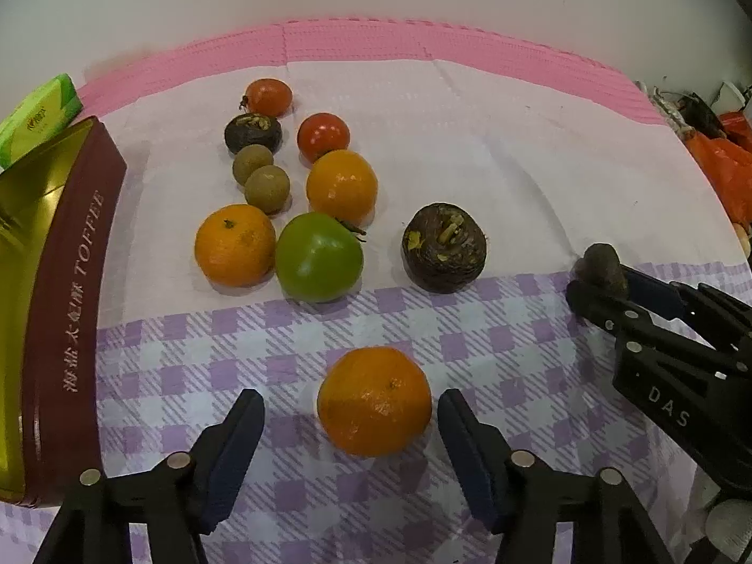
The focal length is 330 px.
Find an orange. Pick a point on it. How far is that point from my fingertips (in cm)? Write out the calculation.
Where the fingertips would meet: at (352, 395), depth ≈ 13.1 cm
Orange: at (374, 401), depth ≈ 10.2 cm
Forward = object depth - fingertip depth = 10.2 - 13.1 = -2.9 cm
Right of the fingertips ≈ 0.7 cm
Down from the fingertips ≈ -0.6 cm
Total distance = √(forward² + right² + down²) = √((-2.9)² + 0.7² + (-0.6)²) = 3.0 cm
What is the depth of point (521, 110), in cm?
22.8
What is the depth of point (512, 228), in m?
0.171
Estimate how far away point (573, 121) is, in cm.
23.6
